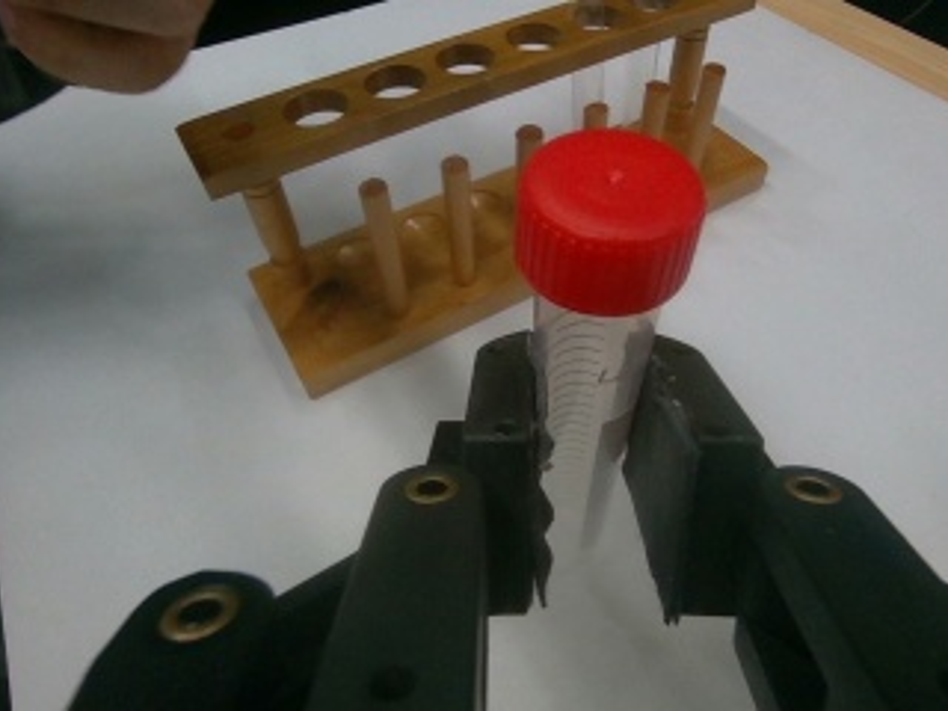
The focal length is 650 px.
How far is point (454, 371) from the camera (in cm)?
25.6
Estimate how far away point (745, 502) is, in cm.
7.5
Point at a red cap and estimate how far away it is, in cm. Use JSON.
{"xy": [611, 191], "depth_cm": 5.8}
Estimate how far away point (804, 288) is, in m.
0.281
